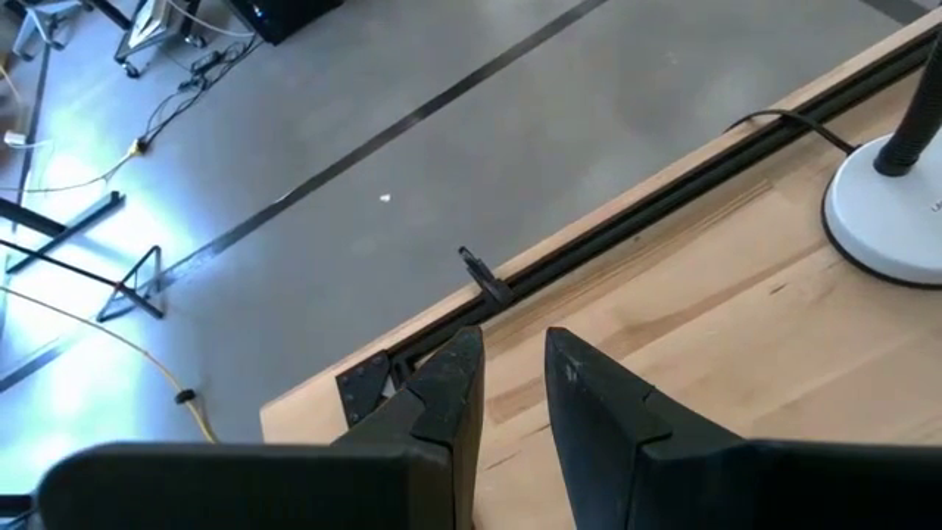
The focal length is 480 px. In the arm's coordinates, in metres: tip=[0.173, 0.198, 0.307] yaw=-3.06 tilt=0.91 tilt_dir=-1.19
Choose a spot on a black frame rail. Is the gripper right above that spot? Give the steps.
Black frame rail: pixel (393, 361)
Going straight down, the gripper lands at: (636, 477)
Offset right in the image ≈ -0.211 m
Offset up in the image ≈ 0.111 m
Image right, in the arm's axes = (cos(yaw), sin(yaw)) = (cos(-3.06), sin(-3.06)) = (-0.997, -0.082)
Image up, in the arm's axes = (-sin(yaw), cos(yaw)) = (0.082, -0.997)
Move = offset right × image right + offset up × image up = -0.211 × (-0.997, -0.082) + 0.111 × (0.082, -0.997) = (0.219, -0.093) m
New position = tip + move = (0.173, 0.198) + (0.219, -0.093) = (0.392, 0.105) m
Length of the move = √(0.219² + (-0.093)²) = 0.238 m
Lined up (within 0.02 m)? 0.238 ≥ 0.02, so no
